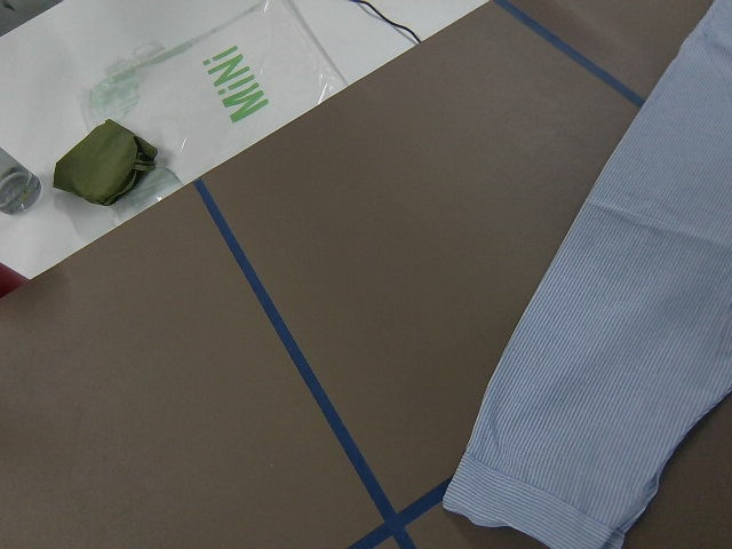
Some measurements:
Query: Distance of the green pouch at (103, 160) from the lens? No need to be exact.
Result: About 72 cm from the camera.
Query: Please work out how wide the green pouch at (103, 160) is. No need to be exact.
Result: Looks like 11 cm.
